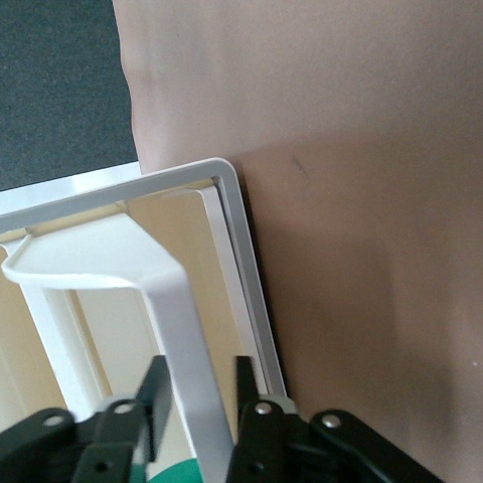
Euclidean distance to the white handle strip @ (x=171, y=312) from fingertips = 0.05 meters
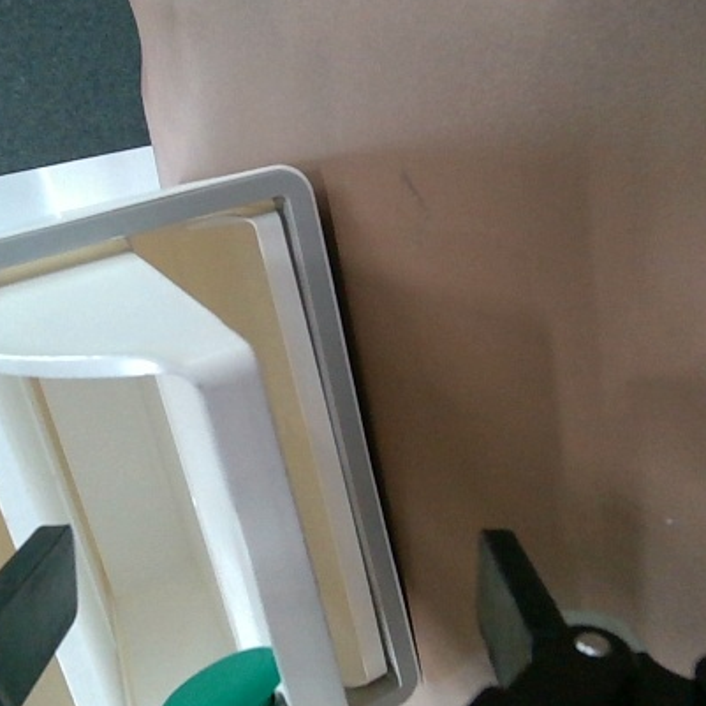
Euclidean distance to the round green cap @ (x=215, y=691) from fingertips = 0.06 meters
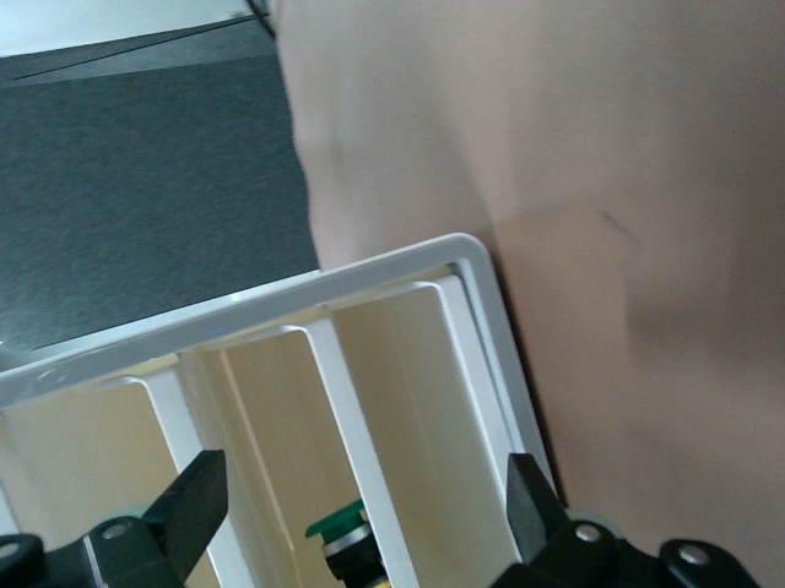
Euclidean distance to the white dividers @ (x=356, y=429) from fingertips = 0.05 meters
